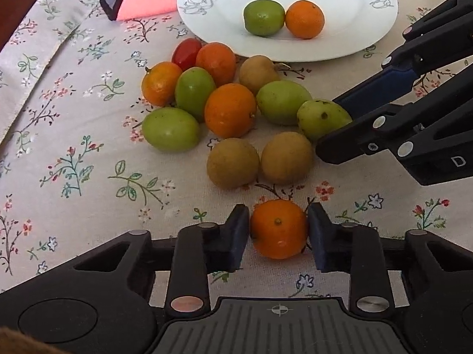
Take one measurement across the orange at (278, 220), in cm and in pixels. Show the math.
True size ≈ 2.8 cm
Opposite edges: (278, 199), (278, 259)
Size in pixels = 259 - 199 = 60 px
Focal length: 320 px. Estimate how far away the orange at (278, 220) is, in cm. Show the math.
Distance from the camera = focal length · true size / size in pixels = 320 · 2.8 / 60 = 14.9 cm
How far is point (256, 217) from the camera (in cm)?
14.4
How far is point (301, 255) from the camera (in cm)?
15.9
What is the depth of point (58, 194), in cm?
17.4
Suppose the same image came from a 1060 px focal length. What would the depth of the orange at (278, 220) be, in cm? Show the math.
Distance from the camera = focal length · true size / size in pixels = 1060 · 2.8 / 60 = 49.5 cm
